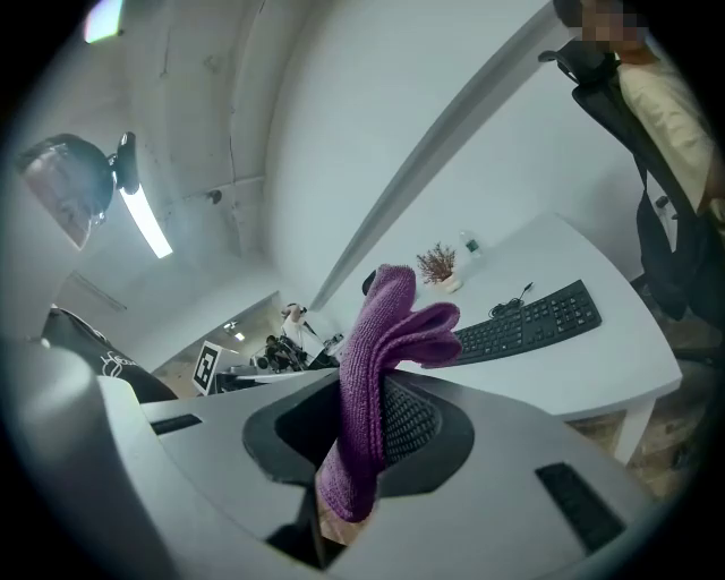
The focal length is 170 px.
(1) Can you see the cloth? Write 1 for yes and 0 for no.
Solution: 1
